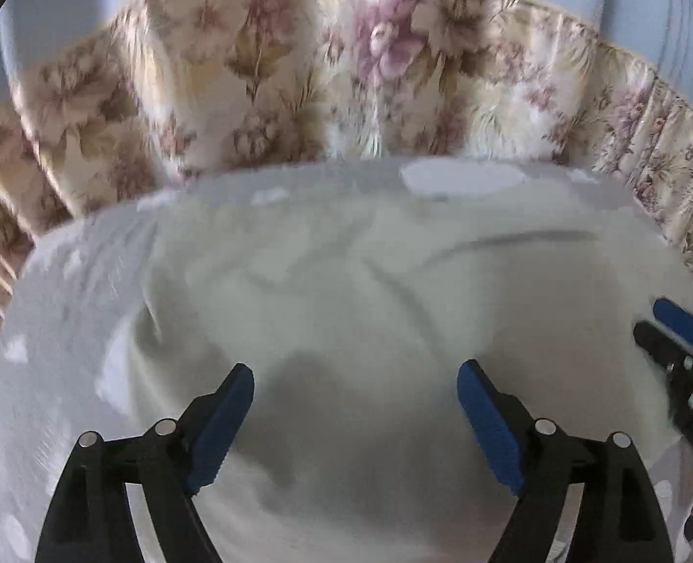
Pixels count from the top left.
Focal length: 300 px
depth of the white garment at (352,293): 16.3 centimetres
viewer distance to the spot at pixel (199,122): 27.7 centimetres
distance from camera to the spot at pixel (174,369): 13.2 centimetres
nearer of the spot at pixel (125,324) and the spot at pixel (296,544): The spot at pixel (296,544)
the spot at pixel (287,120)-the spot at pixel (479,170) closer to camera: The spot at pixel (479,170)
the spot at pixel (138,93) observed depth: 23.3 centimetres
